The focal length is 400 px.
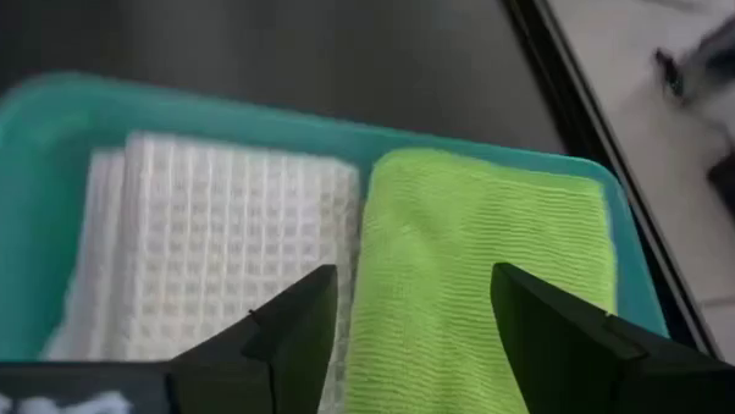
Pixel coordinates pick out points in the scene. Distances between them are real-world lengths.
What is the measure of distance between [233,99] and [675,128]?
2555mm

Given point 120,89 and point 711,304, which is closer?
point 120,89

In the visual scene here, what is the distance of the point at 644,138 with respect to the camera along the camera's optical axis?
1946 mm

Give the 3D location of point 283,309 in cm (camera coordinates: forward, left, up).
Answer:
(7.6, 1.6, -2.0)

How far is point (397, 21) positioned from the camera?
0.300m

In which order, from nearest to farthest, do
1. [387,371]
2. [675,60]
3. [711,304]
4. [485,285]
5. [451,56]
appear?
[387,371], [485,285], [451,56], [711,304], [675,60]

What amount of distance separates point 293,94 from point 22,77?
0.427 feet

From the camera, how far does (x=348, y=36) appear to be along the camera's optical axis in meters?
0.277

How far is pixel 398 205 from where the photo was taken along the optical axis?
0.512ft

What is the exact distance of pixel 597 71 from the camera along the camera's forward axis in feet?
6.680

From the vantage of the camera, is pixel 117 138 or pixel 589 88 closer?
pixel 117 138

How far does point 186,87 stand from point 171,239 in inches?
4.60

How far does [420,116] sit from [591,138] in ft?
0.462

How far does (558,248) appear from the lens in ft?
0.551

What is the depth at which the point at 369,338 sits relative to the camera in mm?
134

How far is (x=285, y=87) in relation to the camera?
0.242 metres

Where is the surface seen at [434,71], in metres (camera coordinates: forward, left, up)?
(0.291, -0.049, 0.099)

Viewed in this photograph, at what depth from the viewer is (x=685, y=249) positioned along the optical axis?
1.722 metres

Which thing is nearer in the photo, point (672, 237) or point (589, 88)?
point (589, 88)

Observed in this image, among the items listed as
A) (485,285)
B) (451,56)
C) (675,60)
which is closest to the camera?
(485,285)

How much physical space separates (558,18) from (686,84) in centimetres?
259.3

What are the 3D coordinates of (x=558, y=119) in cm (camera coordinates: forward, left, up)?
(31.6, -15.4, 7.1)

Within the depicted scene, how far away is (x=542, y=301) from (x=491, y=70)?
10.82 inches
